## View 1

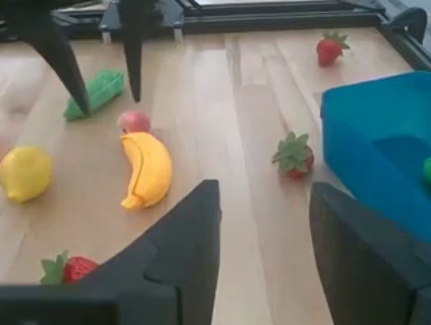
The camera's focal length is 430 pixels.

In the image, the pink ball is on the left.
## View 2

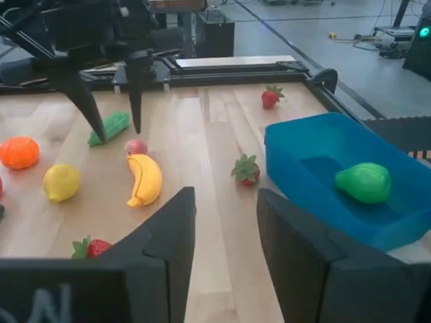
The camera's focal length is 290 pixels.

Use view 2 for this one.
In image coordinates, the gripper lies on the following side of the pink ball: right.
